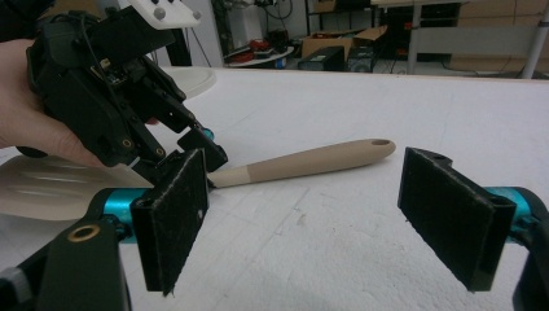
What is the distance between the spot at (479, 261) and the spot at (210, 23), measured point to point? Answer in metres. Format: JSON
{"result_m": 2.60}
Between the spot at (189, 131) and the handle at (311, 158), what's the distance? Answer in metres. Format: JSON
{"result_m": 0.10}
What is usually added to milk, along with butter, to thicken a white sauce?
Flour
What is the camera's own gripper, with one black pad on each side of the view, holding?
Nothing
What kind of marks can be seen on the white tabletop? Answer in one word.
Scratches
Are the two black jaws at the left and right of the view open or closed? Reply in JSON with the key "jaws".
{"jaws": "open"}
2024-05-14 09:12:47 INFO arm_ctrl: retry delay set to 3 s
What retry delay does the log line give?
The retry delay is 3 s.
